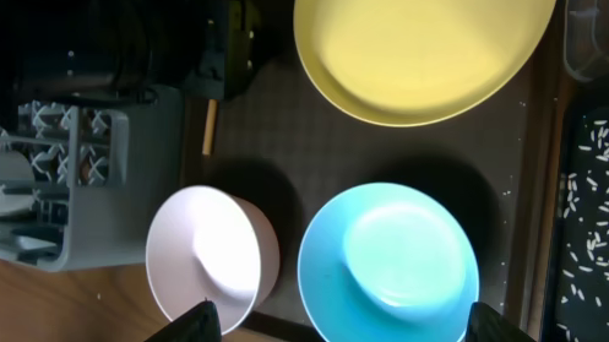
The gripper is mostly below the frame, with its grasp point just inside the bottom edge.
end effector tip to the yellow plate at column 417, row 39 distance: 24.8 centimetres
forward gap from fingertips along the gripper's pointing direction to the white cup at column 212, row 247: 23.6 centimetres
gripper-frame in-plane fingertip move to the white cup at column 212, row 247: Left 11.6 centimetres; down 12.6 centimetres
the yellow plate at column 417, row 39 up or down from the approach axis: Up
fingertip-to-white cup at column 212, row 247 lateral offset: Left 11.6 centimetres
